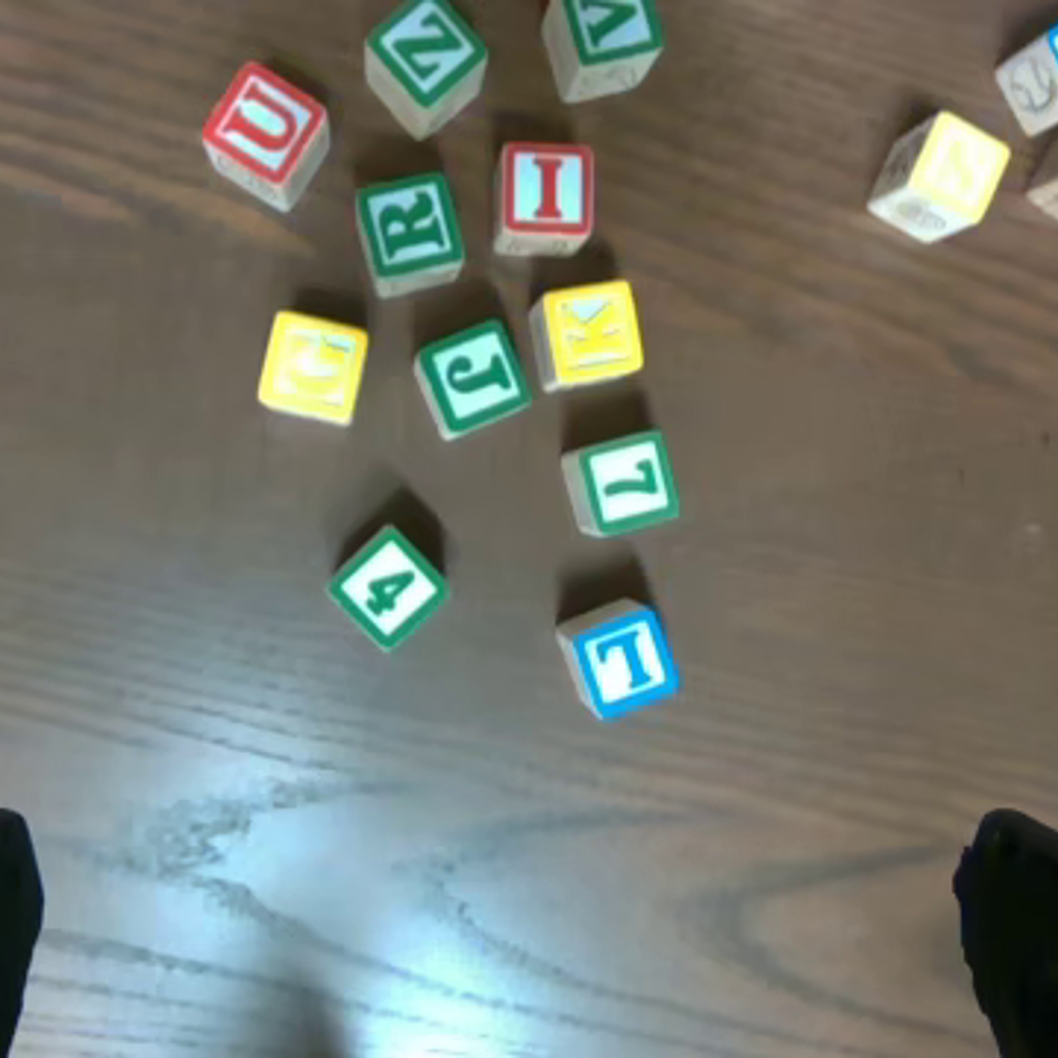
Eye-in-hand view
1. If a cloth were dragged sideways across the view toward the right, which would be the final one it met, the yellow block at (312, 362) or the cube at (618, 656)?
the cube
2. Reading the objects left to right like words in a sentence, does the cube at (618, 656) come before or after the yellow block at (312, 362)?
after
